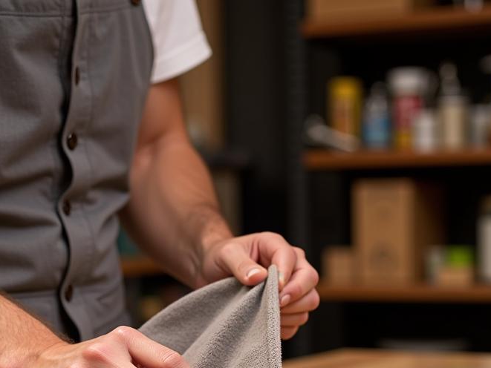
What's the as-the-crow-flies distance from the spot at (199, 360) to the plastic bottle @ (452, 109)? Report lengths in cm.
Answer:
190 centimeters
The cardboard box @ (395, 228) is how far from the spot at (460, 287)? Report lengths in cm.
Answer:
18 centimeters
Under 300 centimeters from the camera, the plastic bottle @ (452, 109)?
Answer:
No
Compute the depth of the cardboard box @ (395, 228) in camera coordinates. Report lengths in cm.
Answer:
360 centimeters
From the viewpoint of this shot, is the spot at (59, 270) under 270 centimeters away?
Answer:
Yes
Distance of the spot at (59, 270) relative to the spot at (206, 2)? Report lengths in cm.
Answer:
210 centimeters
